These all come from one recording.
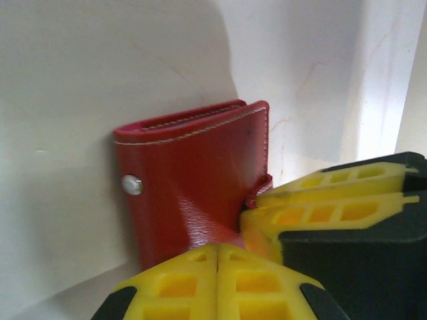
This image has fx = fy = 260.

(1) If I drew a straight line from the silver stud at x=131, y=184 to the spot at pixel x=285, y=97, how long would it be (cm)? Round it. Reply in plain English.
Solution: The segment joining the silver stud at x=131, y=184 and the spot at pixel x=285, y=97 has a length of 12 centimetres.
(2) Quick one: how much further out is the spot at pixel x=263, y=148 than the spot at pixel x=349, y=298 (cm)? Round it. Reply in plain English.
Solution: Behind the spot at pixel x=349, y=298, at a greater camera distance, sits the spot at pixel x=263, y=148, by 5 centimetres.
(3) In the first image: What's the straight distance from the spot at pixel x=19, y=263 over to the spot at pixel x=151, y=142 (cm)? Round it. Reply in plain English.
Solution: A string stretched from the spot at pixel x=19, y=263 to the spot at pixel x=151, y=142 would measure 5 centimetres.
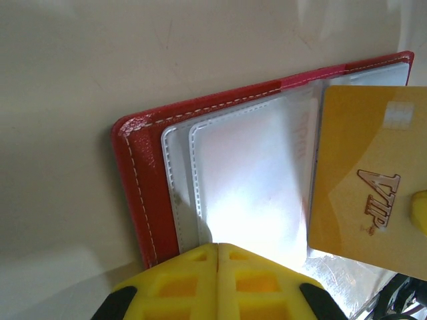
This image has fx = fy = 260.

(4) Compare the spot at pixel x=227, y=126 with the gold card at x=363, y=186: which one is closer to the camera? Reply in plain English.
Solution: Between the spot at pixel x=227, y=126 and the gold card at x=363, y=186, the one closer to the camera is the spot at pixel x=227, y=126.
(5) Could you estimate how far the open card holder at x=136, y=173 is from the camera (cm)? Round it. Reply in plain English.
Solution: From the lens, the open card holder at x=136, y=173 is about 7 centimetres away.
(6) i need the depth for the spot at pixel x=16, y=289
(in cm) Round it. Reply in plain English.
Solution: The camera is separated from the spot at pixel x=16, y=289 by 6 centimetres.
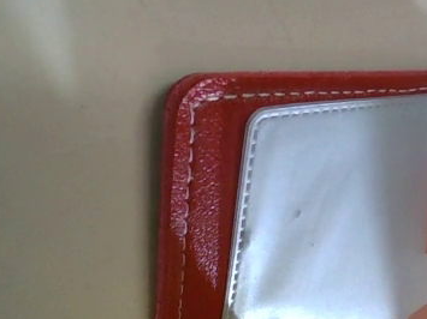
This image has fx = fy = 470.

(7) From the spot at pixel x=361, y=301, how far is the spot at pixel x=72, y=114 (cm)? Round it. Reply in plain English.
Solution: Going straight from the spot at pixel x=361, y=301 to the spot at pixel x=72, y=114 covers 8 centimetres.
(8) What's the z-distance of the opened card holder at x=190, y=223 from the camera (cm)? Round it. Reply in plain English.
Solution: Relative to the camera, the opened card holder at x=190, y=223 sits at a depth of 7 centimetres.
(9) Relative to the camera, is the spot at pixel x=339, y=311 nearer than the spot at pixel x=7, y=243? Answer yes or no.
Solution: no
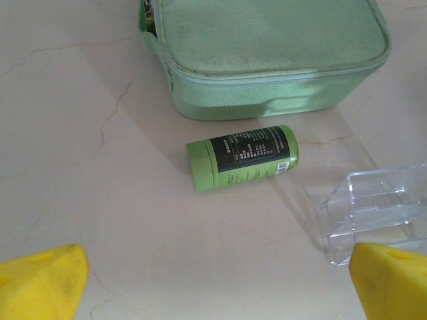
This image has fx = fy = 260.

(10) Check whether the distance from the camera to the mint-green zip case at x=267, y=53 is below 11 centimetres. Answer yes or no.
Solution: no
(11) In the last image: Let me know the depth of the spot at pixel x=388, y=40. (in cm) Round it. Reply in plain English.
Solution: Relative to the camera, the spot at pixel x=388, y=40 sits at a depth of 25 centimetres.
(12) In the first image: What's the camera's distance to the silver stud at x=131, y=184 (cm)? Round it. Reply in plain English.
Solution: Along the camera's viewing axis, the silver stud at x=131, y=184 is 8 centimetres out.
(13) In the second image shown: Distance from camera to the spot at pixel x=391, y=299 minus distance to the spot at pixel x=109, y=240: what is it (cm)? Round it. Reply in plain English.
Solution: Compared with the spot at pixel x=109, y=240, the spot at pixel x=391, y=299 is farther from the lens by 24 centimetres.
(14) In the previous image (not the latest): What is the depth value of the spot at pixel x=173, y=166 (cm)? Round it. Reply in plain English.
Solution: Seen from the camera, the spot at pixel x=173, y=166 lies at a depth of 7 centimetres.
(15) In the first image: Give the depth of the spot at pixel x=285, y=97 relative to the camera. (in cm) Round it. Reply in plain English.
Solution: As far as I can tell, the spot at pixel x=285, y=97 is 16 centimetres from the camera.
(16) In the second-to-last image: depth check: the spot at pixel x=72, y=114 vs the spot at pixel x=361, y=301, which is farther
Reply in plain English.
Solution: Of the pair the spot at pixel x=72, y=114 and the spot at pixel x=361, y=301, the one farther out is the spot at pixel x=361, y=301.
